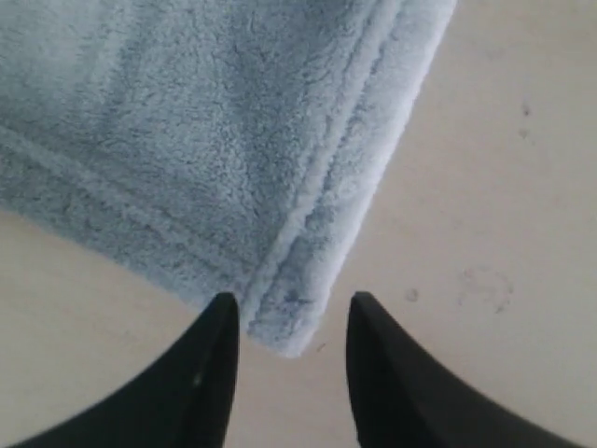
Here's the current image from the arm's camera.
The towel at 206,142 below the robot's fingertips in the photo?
no
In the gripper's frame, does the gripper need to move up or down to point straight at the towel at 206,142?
up
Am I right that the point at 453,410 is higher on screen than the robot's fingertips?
no
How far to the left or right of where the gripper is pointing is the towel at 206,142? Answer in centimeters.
2.6 centimeters to the left
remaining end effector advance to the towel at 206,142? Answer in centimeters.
3.2 centimeters
